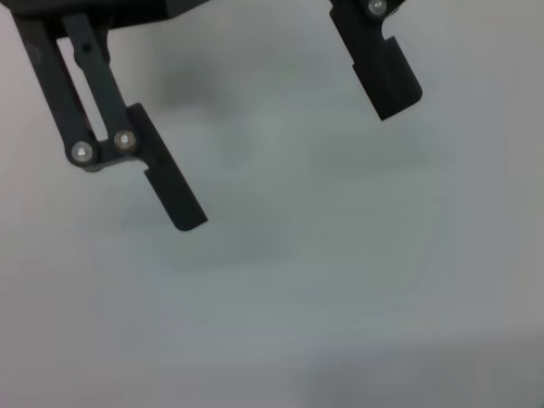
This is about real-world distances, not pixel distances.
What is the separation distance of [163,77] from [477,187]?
117 millimetres

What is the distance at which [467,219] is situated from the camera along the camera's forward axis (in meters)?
0.215

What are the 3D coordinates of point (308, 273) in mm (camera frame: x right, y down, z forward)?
(12, 23, 214)

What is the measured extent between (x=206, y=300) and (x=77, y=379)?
46 mm

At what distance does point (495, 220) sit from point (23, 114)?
16.8 cm

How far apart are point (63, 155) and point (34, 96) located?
26mm

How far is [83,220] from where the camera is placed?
22.6cm

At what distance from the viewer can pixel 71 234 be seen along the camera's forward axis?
225 mm

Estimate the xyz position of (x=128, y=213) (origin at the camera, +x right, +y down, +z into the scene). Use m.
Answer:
(-0.048, 0.003, 0.226)

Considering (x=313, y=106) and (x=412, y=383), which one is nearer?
(x=412, y=383)

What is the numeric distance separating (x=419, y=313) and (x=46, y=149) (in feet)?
0.457

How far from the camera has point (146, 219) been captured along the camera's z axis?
0.737 feet

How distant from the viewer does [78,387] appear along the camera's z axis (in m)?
0.210

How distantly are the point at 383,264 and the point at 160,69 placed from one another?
0.350ft

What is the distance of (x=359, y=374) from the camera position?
0.667 ft

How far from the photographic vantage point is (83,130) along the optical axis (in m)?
0.136

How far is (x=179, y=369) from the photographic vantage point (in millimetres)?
209

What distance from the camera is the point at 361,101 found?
0.757 feet

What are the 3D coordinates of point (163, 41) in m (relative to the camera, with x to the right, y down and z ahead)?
(-0.040, -0.059, 0.244)
